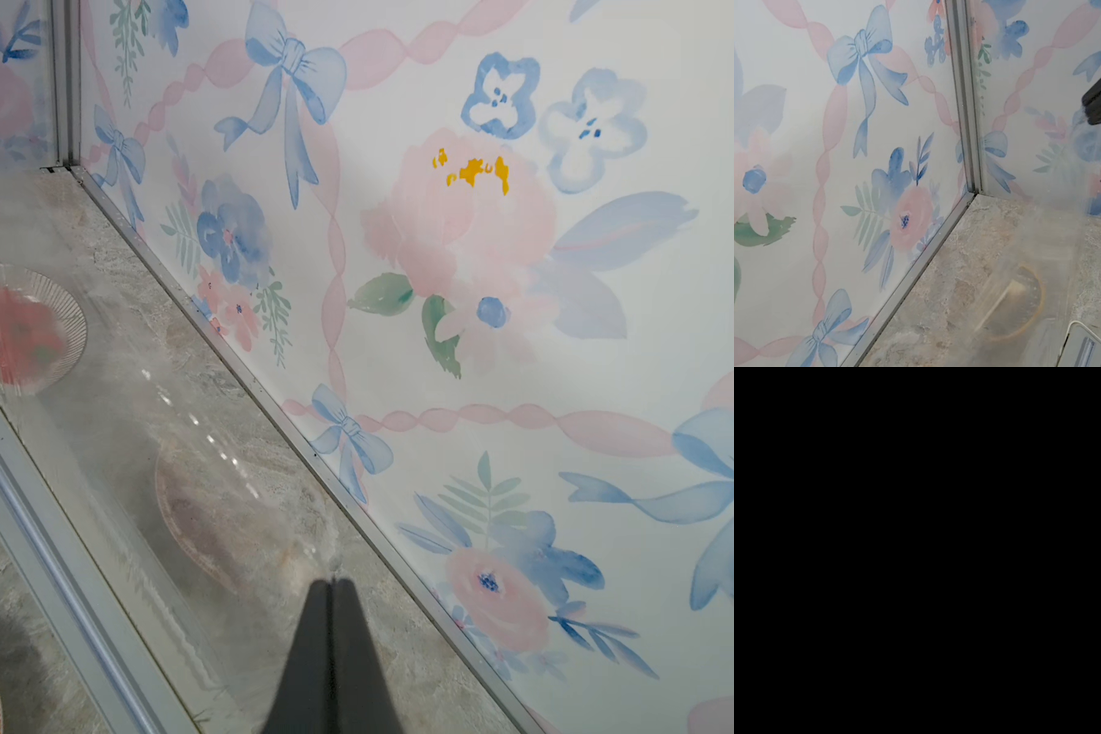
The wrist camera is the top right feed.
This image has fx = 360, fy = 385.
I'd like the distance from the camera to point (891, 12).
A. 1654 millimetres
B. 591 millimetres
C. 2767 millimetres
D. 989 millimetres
B
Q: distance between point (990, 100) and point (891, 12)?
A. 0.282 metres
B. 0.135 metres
A
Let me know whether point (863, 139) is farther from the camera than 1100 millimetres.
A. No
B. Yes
A
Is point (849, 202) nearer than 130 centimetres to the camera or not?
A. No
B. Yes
B
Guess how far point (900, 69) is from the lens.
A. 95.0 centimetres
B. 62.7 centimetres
B
